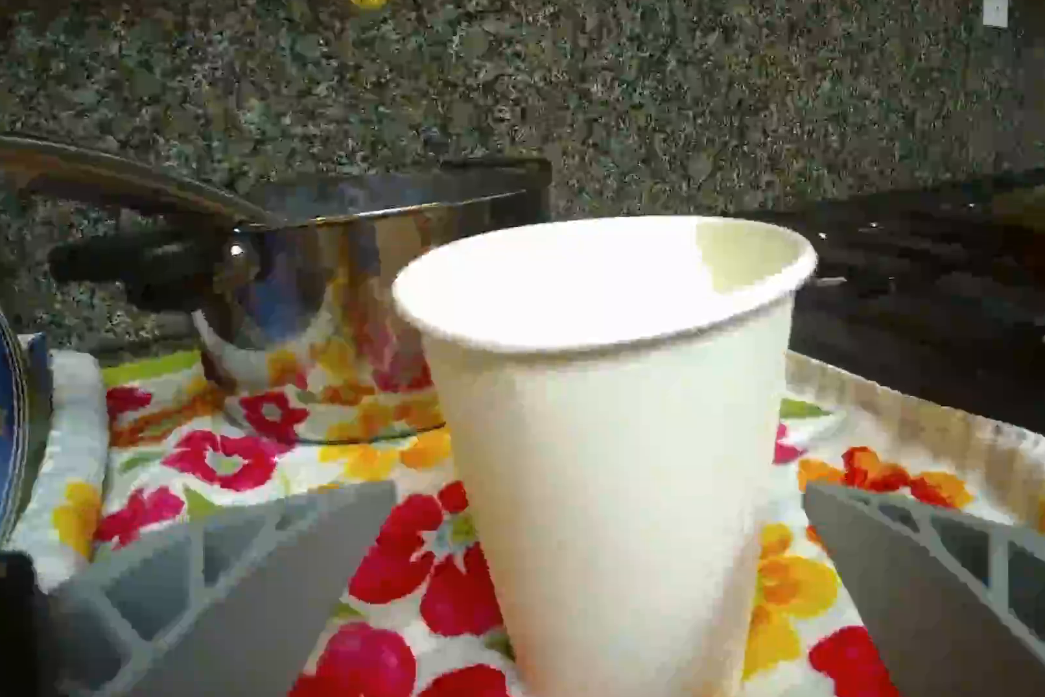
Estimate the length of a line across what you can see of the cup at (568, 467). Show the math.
Actual span ≈ 11.9 cm
Edges: (528, 690), (614, 218)
Apparent span = √((614 - 528)² + (690 - 218)²) = 480 px
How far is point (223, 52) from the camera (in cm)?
42.9
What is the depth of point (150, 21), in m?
0.40
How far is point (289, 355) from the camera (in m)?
0.26
